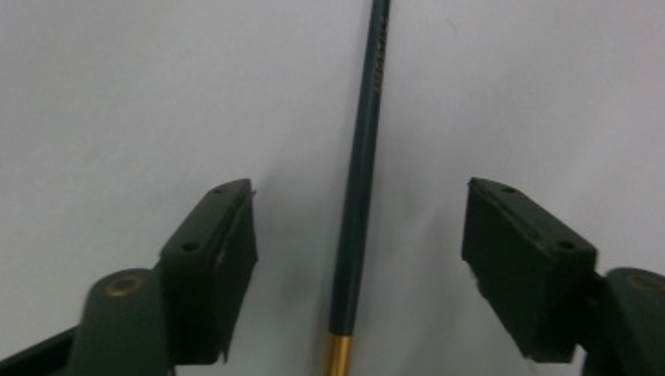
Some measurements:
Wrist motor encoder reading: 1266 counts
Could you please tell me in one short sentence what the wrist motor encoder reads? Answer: The wrist motor encoder reads 1266 counts.
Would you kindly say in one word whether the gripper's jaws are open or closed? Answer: Open
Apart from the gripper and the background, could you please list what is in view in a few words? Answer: One slim dark green stick with a gold-coloured end
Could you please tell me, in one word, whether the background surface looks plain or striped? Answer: Plain
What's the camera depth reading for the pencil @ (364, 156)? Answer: 12.1 centimetres
